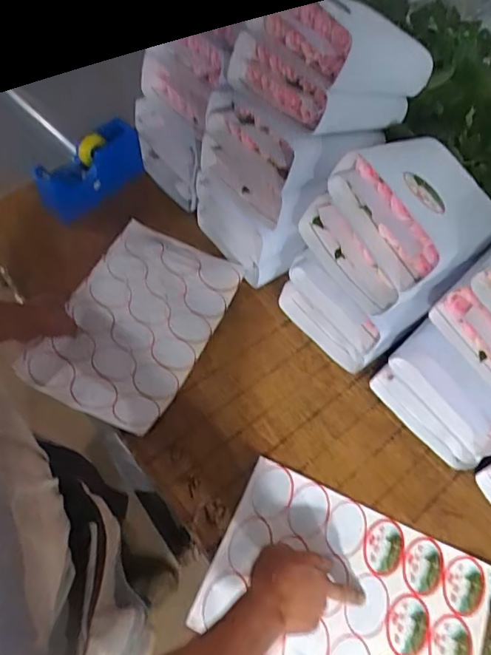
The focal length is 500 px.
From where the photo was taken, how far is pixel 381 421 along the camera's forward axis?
0.743 m

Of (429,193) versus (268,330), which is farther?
(268,330)

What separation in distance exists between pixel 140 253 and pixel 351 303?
0.357 meters

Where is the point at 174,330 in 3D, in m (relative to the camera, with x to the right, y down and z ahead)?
(-0.110, 0.004, 0.780)

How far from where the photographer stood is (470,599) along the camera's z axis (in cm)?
63.6

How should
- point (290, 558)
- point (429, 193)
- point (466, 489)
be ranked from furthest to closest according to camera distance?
point (466, 489) → point (429, 193) → point (290, 558)

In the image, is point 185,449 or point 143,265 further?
point 143,265

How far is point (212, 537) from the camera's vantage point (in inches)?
25.74

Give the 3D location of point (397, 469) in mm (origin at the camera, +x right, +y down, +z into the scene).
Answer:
(215, 201, 709)

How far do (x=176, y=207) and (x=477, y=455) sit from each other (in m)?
0.613

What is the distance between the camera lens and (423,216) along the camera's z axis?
63.2 cm

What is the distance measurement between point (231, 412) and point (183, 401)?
0.240 feet

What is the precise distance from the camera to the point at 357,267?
0.685 metres

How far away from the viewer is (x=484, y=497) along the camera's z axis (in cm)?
70.4

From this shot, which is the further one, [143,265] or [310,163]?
[143,265]

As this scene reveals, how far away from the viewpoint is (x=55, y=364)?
73.7 cm

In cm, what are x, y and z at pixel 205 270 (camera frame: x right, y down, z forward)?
(-6.6, -9.6, 83.6)

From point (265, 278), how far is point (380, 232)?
228 millimetres

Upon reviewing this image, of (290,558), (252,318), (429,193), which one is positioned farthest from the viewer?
(252,318)

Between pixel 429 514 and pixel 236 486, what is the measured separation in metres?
0.266

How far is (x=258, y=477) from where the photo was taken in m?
0.686

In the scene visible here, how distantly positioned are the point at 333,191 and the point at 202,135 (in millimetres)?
218

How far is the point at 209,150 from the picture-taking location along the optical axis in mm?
731
